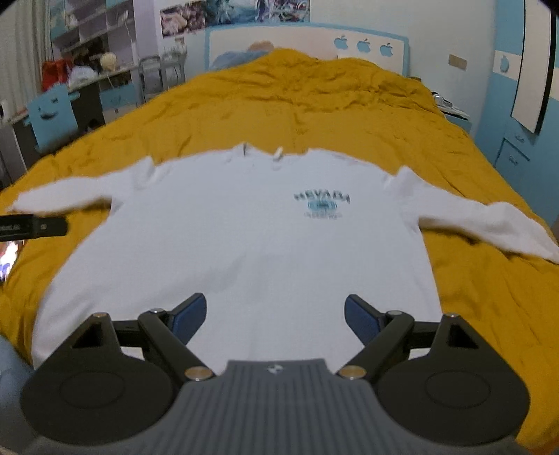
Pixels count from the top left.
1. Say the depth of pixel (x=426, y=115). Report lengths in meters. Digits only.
0.964
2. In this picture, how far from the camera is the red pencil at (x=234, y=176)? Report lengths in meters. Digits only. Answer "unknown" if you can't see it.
unknown
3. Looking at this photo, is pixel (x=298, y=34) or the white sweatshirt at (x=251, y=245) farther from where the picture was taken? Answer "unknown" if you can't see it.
pixel (x=298, y=34)
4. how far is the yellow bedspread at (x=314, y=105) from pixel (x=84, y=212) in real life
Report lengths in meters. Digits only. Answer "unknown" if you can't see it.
0.878
